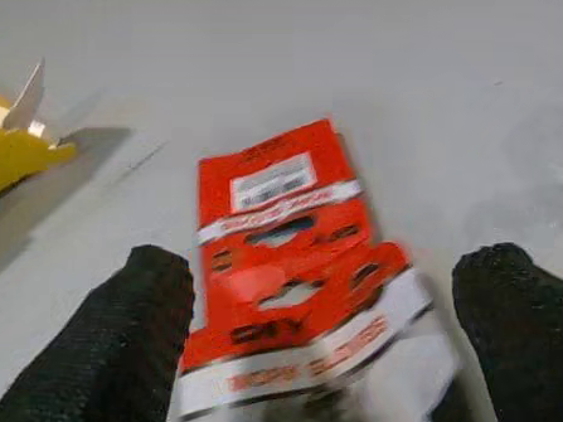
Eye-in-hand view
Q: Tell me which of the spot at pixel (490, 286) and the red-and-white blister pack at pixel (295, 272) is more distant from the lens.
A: The red-and-white blister pack at pixel (295, 272) is more distant.
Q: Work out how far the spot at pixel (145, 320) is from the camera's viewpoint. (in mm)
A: The spot at pixel (145, 320) sits about 76 mm away.
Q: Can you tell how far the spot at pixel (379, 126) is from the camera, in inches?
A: The depth is 7.9 in.
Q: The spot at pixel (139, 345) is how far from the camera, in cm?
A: Roughly 7.2 cm.
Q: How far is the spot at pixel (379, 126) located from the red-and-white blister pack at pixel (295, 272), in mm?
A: Roughly 80 mm.
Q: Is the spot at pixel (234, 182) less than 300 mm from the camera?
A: Yep.
